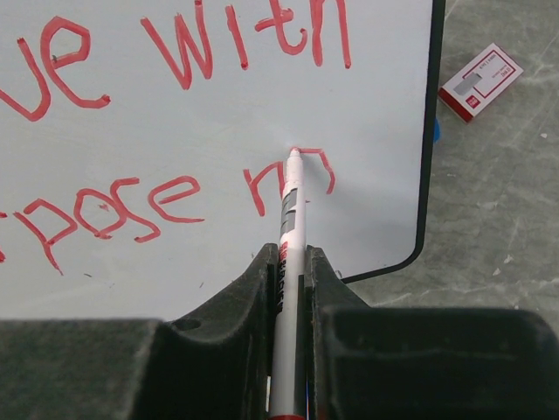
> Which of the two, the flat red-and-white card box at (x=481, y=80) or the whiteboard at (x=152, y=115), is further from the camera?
the flat red-and-white card box
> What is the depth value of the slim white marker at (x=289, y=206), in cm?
15.9 centimeters
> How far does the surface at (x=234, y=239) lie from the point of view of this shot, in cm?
21.9 centimeters
